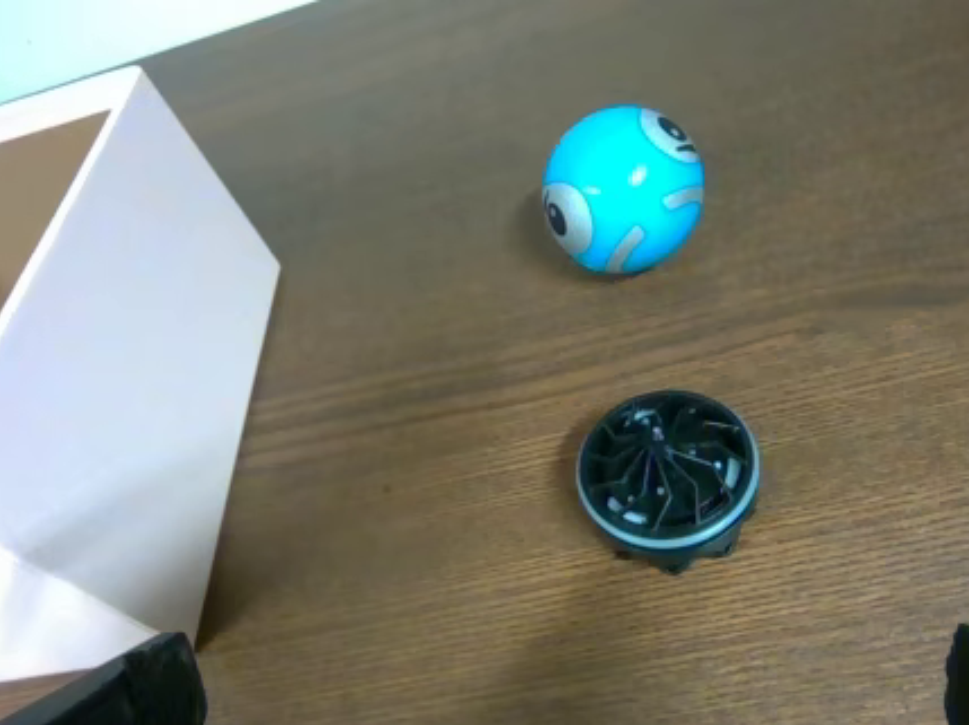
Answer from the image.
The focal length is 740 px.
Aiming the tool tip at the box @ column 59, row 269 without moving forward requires 15 centimetres to the left and 2 centimetres up.
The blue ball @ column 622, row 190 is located 19 centimetres from the end effector's fingertips.
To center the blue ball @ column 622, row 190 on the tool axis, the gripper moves 2 centimetres to the right and 3 centimetres up.
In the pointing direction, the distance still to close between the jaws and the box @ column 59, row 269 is 14 centimetres.
